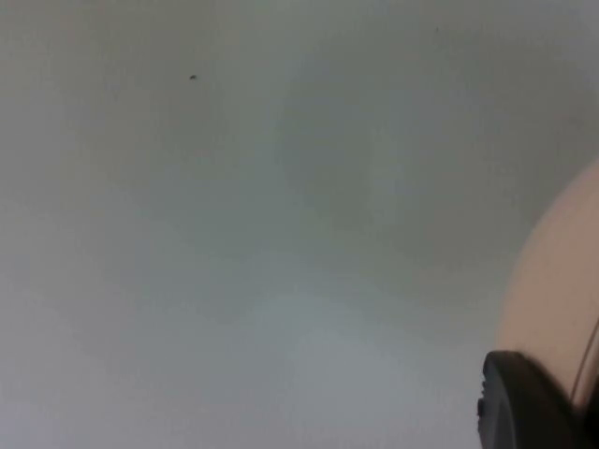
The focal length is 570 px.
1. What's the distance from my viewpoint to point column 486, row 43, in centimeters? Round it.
~25 cm.
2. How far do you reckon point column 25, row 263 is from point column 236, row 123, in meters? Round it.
~0.11 m.
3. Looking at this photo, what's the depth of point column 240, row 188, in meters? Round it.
~0.25 m.
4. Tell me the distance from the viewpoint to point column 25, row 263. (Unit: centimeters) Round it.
~24 cm.
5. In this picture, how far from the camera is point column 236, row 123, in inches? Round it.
~10 in.
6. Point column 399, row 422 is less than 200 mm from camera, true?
No.
